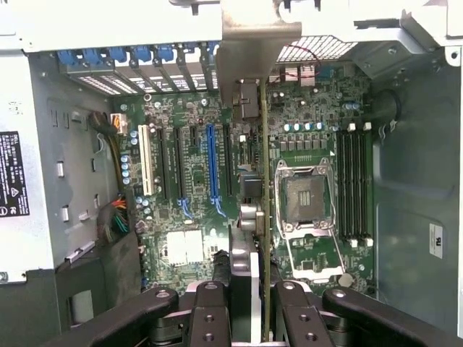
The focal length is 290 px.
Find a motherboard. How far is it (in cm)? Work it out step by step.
Location: (190, 159)
Endpoints: (125, 186), (371, 177)
Apparent size = sqrt((371 - 125)**2 + (186 - 177)**2) = 246 px
Real size ~ 31.5 cm
Distance from the camera = focal length * real size / apparent size = 290 * 31.5 / 246 = 37.1 cm
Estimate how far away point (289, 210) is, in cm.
36.7
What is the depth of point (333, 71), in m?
0.349
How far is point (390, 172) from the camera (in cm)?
33.3
